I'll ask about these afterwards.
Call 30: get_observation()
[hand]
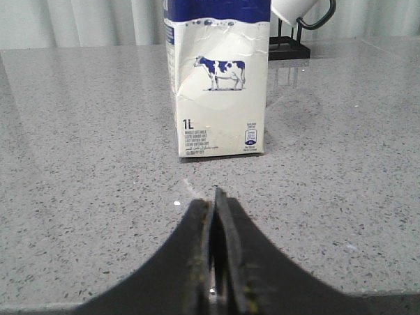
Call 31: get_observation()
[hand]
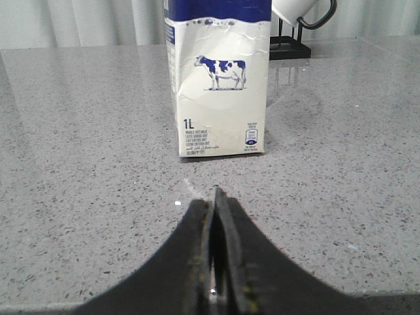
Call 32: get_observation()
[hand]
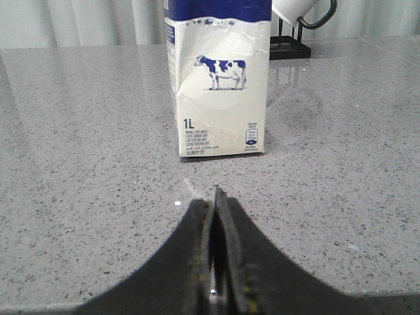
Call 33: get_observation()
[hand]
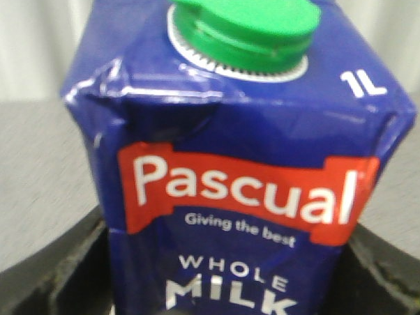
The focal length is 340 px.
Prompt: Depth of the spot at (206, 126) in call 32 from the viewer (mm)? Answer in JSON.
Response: {"answer_mm": 271}

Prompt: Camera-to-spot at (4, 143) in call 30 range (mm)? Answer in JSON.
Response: {"answer_mm": 333}

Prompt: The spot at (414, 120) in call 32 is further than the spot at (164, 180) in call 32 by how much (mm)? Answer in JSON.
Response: {"answer_mm": 81}

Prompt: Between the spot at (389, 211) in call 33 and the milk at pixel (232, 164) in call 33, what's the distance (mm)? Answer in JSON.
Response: {"answer_mm": 346}

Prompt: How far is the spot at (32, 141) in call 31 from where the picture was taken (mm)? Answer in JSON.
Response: {"answer_mm": 334}

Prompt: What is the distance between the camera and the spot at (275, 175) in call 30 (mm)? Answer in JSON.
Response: {"answer_mm": 268}

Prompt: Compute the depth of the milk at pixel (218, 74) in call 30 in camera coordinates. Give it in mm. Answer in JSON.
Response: {"answer_mm": 254}

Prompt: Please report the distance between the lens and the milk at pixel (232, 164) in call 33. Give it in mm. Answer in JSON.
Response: {"answer_mm": 63}

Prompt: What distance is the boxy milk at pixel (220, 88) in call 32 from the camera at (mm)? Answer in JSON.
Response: {"answer_mm": 258}

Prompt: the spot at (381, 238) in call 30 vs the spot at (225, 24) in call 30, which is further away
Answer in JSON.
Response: {"answer": "spot at (225, 24) in call 30"}

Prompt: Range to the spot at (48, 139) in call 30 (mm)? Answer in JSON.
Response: {"answer_mm": 337}

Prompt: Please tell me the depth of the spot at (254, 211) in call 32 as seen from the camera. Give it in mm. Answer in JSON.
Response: {"answer_mm": 231}

